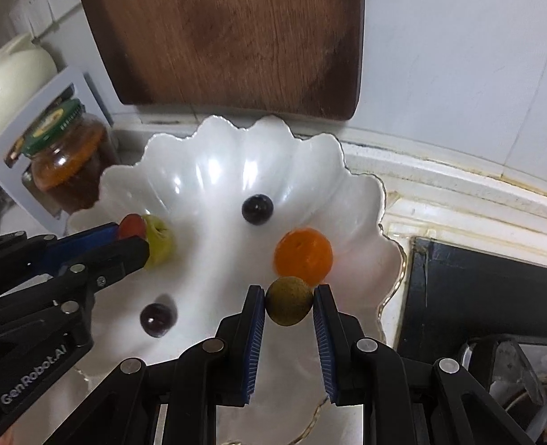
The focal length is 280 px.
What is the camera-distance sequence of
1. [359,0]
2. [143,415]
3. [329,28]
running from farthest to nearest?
[329,28], [359,0], [143,415]

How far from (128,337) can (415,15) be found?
0.338 metres

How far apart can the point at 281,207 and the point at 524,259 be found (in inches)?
10.35

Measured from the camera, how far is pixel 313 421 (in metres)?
0.115

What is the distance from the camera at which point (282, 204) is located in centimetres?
26.2

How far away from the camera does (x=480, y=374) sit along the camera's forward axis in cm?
12.4

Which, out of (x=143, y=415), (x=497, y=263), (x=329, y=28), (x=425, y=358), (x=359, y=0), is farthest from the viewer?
(x=497, y=263)

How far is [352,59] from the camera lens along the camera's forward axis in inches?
6.01

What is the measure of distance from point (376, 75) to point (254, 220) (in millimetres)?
166

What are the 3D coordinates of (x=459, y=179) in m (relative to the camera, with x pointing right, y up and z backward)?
(0.176, 0.040, -0.217)

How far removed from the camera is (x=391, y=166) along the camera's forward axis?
9.54 inches

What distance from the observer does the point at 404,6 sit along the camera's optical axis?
5.15 inches

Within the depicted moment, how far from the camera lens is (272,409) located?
142 mm

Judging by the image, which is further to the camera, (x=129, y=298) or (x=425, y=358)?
(x=129, y=298)

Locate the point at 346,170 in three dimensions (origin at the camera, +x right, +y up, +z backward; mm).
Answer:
(58, 42, -216)

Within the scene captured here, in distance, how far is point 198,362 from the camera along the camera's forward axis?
0.232 feet

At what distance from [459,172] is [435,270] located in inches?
3.82

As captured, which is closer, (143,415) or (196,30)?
(143,415)

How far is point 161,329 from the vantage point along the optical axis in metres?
0.197

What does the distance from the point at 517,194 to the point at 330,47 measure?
22.7 centimetres

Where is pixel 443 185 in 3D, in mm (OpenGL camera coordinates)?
(165, 35, -232)

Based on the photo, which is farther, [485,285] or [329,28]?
[485,285]

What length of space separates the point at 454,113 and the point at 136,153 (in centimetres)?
40.1
